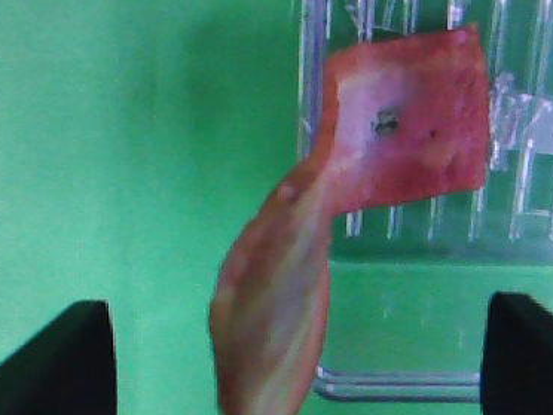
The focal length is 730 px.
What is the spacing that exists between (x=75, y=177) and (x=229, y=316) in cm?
10.4

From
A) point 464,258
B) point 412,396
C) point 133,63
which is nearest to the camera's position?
point 412,396

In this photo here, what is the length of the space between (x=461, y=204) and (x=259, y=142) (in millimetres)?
57

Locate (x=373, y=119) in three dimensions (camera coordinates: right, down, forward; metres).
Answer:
(0.024, -0.022, 0.182)

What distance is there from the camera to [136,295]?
0.204 m

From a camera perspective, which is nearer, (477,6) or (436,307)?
(477,6)

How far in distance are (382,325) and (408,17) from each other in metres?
0.086

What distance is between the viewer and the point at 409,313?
0.208 metres

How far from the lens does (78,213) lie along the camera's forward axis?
0.640 ft

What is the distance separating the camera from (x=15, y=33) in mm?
178

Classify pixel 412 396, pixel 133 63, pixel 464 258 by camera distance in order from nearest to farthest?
pixel 412 396 → pixel 133 63 → pixel 464 258

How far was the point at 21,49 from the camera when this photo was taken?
179mm

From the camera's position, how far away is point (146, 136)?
0.188 meters

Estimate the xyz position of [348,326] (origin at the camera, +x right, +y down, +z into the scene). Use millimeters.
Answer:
(20, 33, 209)

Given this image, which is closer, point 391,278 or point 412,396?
point 412,396

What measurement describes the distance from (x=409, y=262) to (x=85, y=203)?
0.088 metres

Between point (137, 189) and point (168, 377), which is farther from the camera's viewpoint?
point (168, 377)

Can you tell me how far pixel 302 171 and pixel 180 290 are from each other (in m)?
0.098

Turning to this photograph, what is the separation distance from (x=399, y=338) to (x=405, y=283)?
0.057 feet

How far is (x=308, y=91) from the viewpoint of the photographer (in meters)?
0.184

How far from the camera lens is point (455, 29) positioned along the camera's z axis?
177 mm

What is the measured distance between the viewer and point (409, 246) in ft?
0.655

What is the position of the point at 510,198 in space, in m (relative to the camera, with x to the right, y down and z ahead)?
(0.062, -0.002, 0.194)
